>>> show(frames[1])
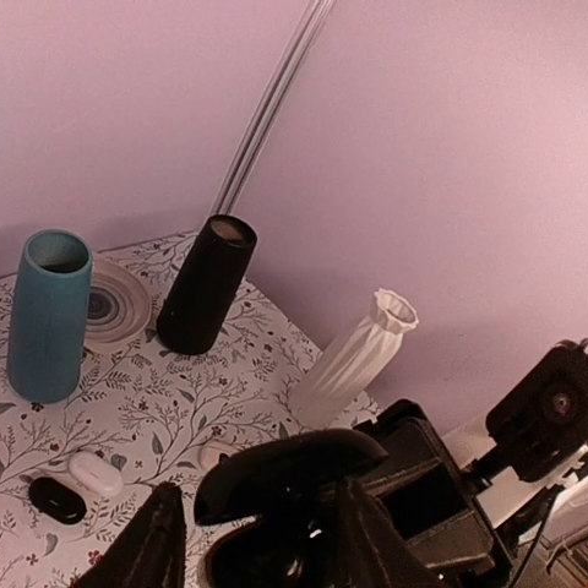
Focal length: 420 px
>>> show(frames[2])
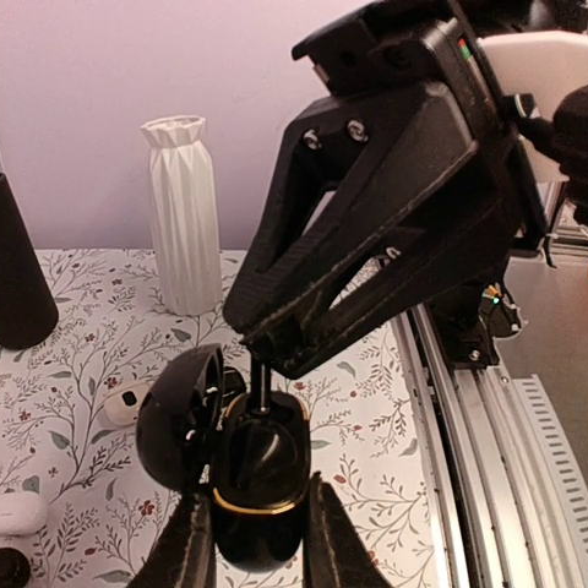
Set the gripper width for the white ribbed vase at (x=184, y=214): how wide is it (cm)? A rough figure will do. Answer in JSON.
{"estimate_cm": 8}
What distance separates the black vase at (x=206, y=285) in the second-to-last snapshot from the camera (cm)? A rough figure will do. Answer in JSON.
{"estimate_cm": 55}
